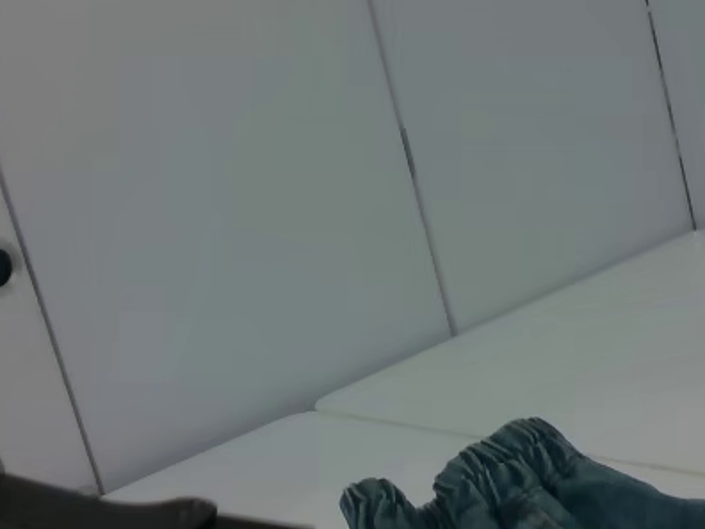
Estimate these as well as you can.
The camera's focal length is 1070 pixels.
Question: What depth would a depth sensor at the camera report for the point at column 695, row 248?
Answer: Around 120 centimeters.

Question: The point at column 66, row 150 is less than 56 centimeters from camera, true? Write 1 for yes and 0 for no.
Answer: 0

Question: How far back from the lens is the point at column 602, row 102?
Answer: I'd estimate 120 centimeters.

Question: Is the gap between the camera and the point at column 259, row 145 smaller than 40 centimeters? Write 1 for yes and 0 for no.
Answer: 0

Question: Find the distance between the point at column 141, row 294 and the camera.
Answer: The depth is 93 centimeters.

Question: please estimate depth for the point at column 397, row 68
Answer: The depth is 106 centimeters.

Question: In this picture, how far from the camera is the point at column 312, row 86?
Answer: Looks like 101 centimeters.

